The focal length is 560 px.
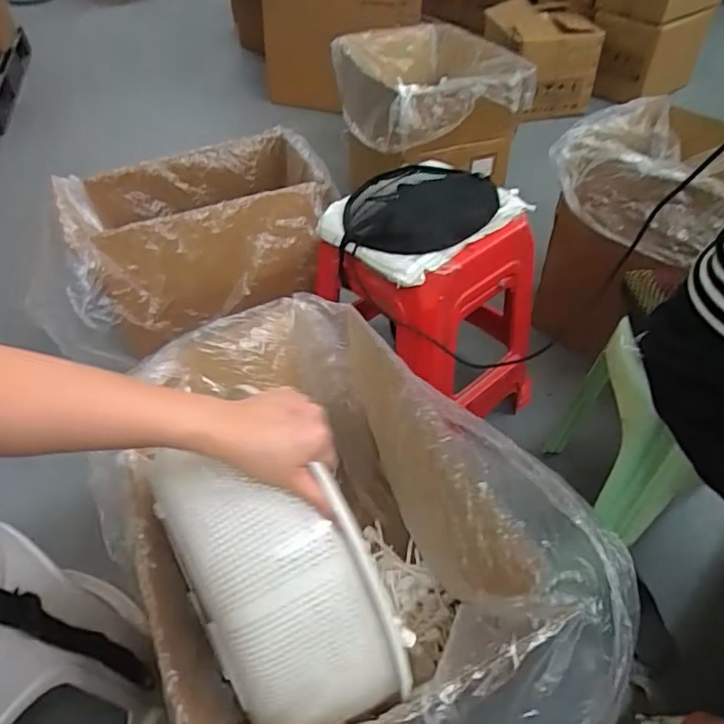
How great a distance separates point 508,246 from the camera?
90.4 cm

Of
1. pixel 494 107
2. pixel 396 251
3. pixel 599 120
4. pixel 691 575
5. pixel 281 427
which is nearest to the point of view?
pixel 281 427

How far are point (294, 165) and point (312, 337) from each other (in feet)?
1.56

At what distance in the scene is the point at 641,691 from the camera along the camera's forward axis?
32.59 inches

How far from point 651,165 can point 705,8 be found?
1805 mm

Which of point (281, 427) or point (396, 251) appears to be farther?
point (396, 251)

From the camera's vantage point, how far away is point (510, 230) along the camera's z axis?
901 millimetres

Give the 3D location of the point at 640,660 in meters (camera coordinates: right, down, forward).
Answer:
(0.421, 0.451, 0.847)

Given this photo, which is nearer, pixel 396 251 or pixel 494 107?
pixel 396 251

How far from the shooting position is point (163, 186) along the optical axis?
1151 mm

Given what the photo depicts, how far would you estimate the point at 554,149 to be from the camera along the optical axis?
45.44 inches

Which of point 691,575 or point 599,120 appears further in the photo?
point 599,120

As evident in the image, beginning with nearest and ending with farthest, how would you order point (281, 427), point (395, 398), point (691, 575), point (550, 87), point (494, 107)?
point (281, 427) → point (395, 398) → point (691, 575) → point (494, 107) → point (550, 87)

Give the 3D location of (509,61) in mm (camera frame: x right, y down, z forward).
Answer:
(380, -776, 1447)

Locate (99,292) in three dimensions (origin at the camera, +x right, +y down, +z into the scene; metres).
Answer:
(-0.458, -0.121, 0.981)

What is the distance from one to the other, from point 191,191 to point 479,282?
66.0 cm

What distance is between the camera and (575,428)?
41.90 inches

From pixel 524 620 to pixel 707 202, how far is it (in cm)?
82.1

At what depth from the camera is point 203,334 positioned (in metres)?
0.73

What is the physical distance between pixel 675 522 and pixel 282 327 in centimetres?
84.8

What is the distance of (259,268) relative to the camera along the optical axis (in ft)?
3.52

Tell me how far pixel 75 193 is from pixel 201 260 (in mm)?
356

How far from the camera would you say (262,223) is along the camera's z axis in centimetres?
105.3
